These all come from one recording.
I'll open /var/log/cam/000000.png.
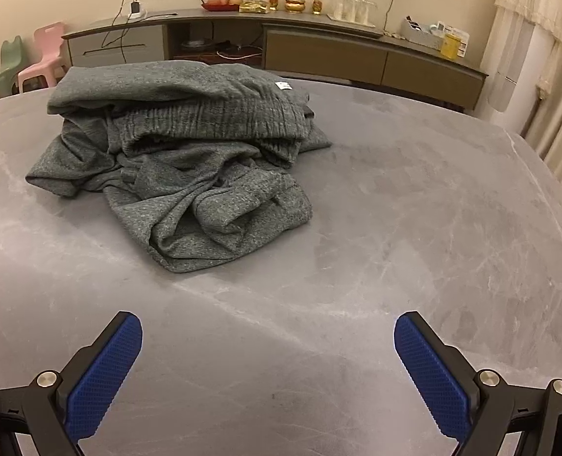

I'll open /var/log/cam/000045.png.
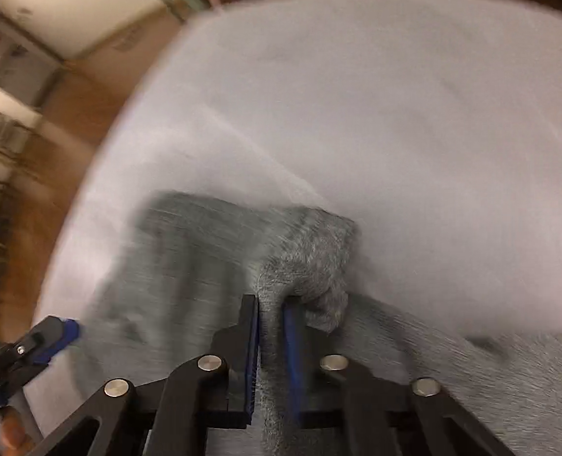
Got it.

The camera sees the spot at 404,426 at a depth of 2.4 in.
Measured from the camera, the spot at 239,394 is 2.7 in away.
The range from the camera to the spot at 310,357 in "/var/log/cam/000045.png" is 3.2 in.
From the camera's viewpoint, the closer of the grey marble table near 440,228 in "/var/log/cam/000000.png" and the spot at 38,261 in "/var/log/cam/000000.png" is the spot at 38,261 in "/var/log/cam/000000.png".
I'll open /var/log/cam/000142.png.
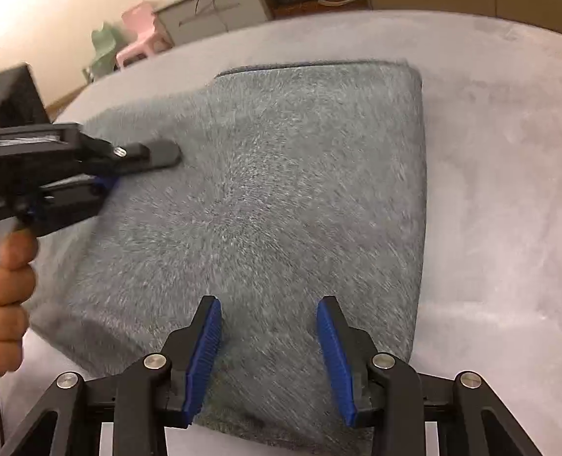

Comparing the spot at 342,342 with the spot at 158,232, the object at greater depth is the spot at 158,232.
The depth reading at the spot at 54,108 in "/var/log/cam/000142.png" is 96.8 in.
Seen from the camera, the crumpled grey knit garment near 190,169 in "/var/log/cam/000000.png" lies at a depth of 9.7 in.
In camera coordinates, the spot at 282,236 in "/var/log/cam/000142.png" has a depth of 6.1 in.
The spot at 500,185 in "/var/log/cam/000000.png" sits 12.8 in from the camera.
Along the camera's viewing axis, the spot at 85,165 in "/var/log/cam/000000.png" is 9.2 in out.
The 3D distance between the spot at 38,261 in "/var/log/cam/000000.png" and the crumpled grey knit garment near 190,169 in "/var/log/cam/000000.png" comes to 6.3 in.
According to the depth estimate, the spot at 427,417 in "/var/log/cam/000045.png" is 2.2 in from the camera.
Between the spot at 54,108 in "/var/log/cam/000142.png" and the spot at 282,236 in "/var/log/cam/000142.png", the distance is 143.8 in.
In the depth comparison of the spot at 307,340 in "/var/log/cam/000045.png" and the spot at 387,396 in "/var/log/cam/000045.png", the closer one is the spot at 387,396 in "/var/log/cam/000045.png".
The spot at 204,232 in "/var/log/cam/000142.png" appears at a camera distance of 6.6 in.
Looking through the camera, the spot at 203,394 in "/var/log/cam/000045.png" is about 2.6 in away.
